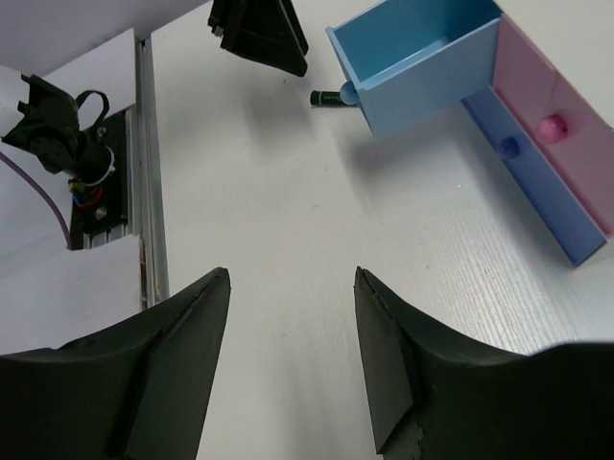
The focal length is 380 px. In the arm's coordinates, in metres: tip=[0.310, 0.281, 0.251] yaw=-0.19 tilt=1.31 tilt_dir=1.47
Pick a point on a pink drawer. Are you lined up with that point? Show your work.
Pink drawer: at (525, 77)
Spot straight below the gripper: (376, 347)
Gap right in the picture ≈ 0.133 m
Gap up in the picture ≈ 0.160 m
Picture right, in the arm's axes = (cos(yaw), sin(yaw)) = (cos(-0.19), sin(-0.19)) = (0.982, -0.189)
Picture up, in the arm's axes = (-sin(yaw), cos(yaw)) = (0.189, 0.982)
Move = gap right × picture right + gap up × picture up = 0.133 × (0.982, -0.189) + 0.160 × (0.189, 0.982) = (0.161, 0.132) m
Goal = tip + move = (0.310, 0.281) + (0.161, 0.132) = (0.471, 0.413) m
Distance to move = √(0.161² + 0.132²) = 0.208 m
Lined up (within 0.02 m)? 0.208 ≥ 0.02, so no
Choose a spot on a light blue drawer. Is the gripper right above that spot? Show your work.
Light blue drawer: at (420, 66)
Spot straight below the gripper: (376, 347)
Gap right in the picture ≈ 0.065 m
Gap up in the picture ≈ 0.173 m
Picture right, in the arm's axes = (cos(yaw), sin(yaw)) = (cos(-0.19), sin(-0.19)) = (0.982, -0.189)
Picture up, in the arm's axes = (-sin(yaw), cos(yaw)) = (0.189, 0.982)
Move = gap right × picture right + gap up × picture up = 0.065 × (0.982, -0.189) + 0.173 × (0.189, 0.982) = (0.097, 0.158) m
Goal = tip + move = (0.310, 0.281) + (0.097, 0.158) = (0.407, 0.439) m
Distance to move = √(0.097² + 0.158²) = 0.185 m
Lined up (within 0.02 m)? 0.185 ≥ 0.02, so no
